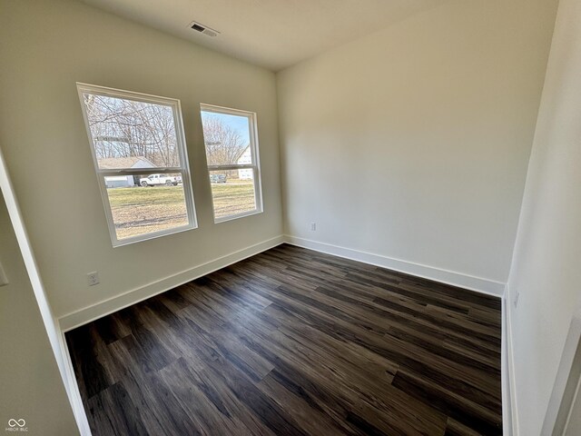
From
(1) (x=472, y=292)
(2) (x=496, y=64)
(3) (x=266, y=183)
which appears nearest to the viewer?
(2) (x=496, y=64)

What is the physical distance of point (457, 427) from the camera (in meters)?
1.21

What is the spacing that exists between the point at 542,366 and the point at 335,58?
11.0 ft

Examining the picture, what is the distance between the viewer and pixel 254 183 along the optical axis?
12.0 ft

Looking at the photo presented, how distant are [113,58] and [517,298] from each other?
12.6 feet

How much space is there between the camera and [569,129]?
1.03 meters

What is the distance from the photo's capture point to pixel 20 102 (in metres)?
1.74

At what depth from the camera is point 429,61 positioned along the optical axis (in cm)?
232

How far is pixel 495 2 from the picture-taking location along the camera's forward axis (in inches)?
76.3

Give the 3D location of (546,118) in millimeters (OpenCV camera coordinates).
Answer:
(1745, -679, 1581)

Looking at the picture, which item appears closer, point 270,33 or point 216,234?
point 270,33

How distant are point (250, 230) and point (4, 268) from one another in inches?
115

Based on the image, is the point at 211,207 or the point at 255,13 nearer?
the point at 255,13

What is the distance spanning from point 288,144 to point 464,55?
2.32 meters

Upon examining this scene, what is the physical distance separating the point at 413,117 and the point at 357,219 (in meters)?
1.36

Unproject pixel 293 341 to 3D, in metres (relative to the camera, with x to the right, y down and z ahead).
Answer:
(0.03, 0.98, 1.84)

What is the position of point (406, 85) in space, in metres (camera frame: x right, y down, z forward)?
(1.25, -1.43, 2.50)

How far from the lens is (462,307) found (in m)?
2.16

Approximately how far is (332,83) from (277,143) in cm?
123

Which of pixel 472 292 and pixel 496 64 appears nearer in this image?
pixel 496 64

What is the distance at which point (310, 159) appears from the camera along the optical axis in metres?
3.50

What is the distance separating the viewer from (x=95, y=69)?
2.04 metres

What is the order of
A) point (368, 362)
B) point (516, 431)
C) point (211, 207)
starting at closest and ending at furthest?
point (516, 431) → point (368, 362) → point (211, 207)
